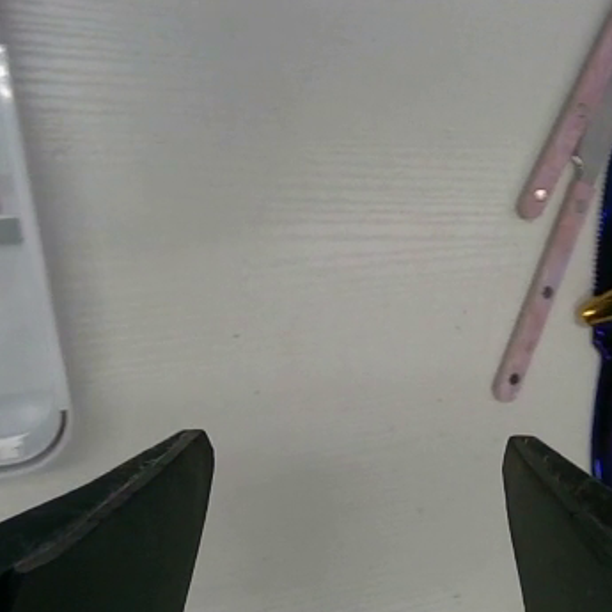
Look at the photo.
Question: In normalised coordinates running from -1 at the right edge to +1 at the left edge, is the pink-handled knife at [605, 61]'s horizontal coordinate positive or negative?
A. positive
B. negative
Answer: B

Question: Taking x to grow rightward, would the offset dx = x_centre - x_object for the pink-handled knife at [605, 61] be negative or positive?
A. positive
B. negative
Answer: B

